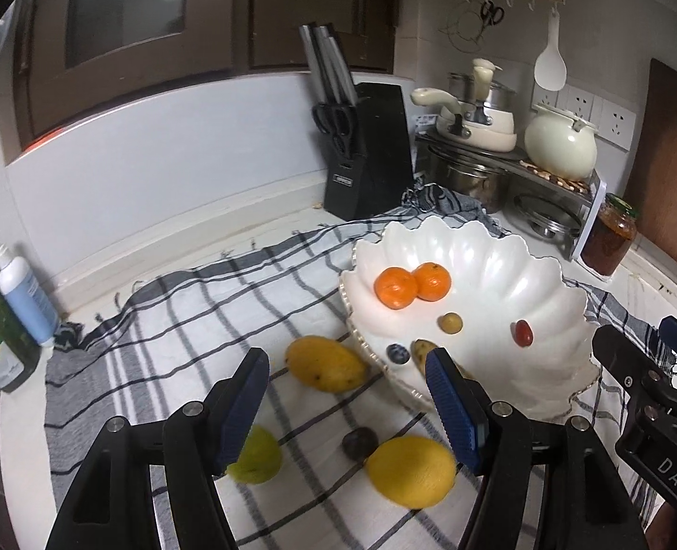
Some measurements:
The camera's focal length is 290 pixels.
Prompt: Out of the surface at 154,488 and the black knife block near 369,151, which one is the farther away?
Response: The black knife block near 369,151.

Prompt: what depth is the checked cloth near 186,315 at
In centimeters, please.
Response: Depth: 31.4 cm.

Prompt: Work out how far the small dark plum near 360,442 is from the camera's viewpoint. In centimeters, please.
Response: Estimated at 19.3 cm.

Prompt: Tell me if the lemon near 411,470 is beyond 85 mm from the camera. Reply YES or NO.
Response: YES.

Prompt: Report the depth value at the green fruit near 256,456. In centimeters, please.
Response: It's about 16.4 cm away.

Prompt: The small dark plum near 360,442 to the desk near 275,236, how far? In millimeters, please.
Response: Around 339 mm.

